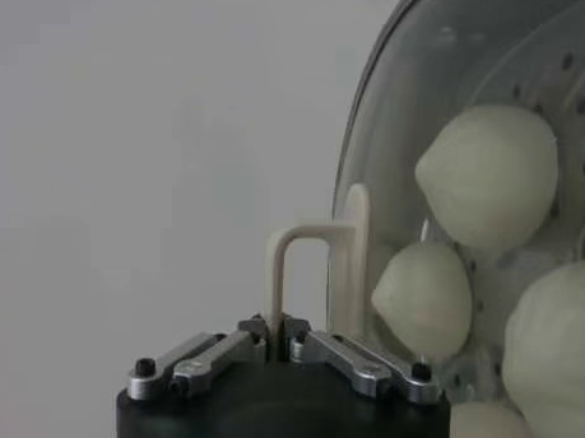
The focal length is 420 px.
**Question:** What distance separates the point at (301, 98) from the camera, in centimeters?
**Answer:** Roughly 49.3 cm from the viewpoint.

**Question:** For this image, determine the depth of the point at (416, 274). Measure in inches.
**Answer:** Roughly 10.7 in from the viewpoint.

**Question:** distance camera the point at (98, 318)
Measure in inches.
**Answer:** Roughly 18.6 in from the viewpoint.

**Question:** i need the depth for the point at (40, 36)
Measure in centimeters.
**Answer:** Roughly 44.5 cm.

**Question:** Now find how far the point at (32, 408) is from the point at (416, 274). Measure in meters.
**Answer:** Roughly 0.464 m.

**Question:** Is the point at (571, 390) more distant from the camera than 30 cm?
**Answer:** no

